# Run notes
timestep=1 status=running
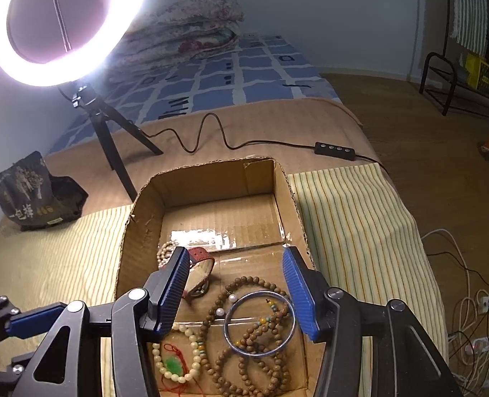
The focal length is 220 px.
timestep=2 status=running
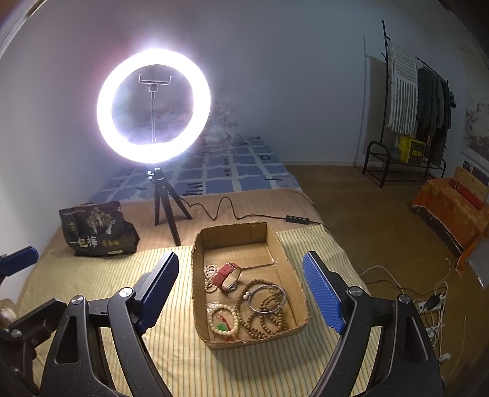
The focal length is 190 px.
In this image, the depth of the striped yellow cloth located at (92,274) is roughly 341 mm.
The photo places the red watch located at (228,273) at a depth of 314 mm.
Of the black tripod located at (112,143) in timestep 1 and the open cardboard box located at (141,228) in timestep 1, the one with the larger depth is the black tripod.
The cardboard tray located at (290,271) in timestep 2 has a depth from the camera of 318 mm.
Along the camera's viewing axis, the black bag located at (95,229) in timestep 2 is 378 mm out.
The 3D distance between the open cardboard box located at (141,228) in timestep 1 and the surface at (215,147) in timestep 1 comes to 204 mm.
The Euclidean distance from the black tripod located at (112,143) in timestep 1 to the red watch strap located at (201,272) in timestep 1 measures 235 mm.
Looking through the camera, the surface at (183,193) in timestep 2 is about 716 mm away.
